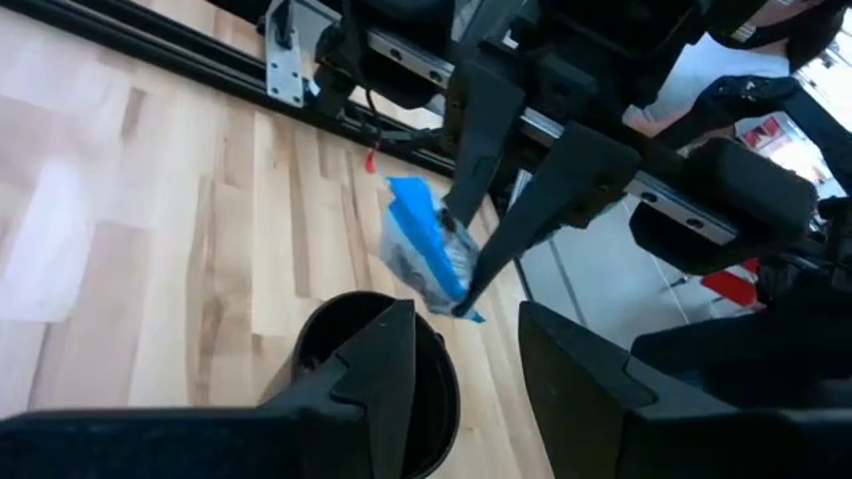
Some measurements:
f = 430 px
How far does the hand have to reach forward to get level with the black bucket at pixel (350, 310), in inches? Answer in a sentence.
Measured along the approach axis, the fingertips are short of the black bucket at pixel (350, 310) by 9 in.
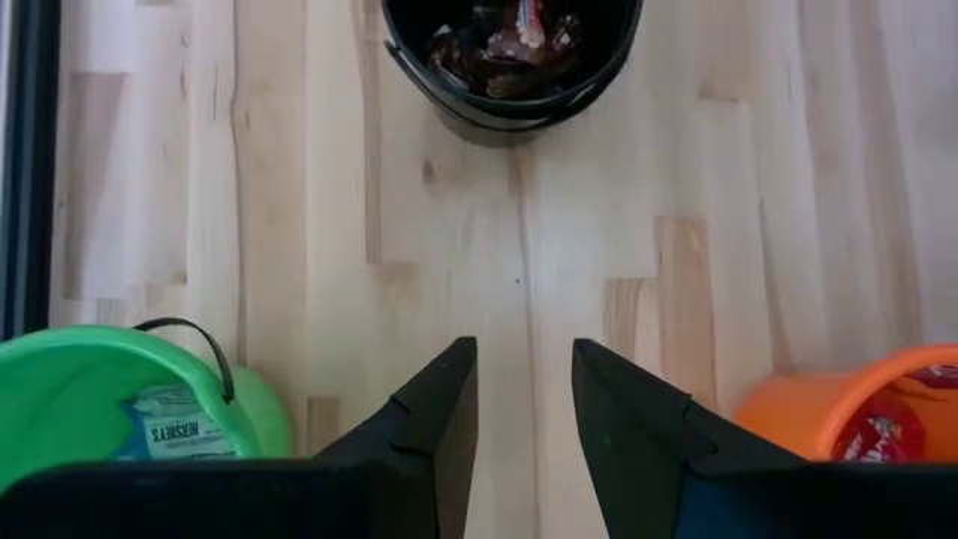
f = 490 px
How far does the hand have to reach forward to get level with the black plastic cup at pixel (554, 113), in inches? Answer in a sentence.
Measured along the approach axis, the fingertips are short of the black plastic cup at pixel (554, 113) by 8 in.
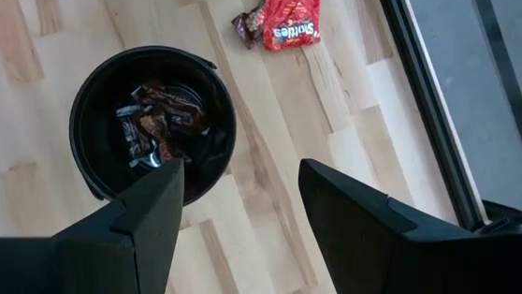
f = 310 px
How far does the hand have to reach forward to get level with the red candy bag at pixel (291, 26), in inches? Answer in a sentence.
Measured along the approach axis, the fingertips are short of the red candy bag at pixel (291, 26) by 12 in.
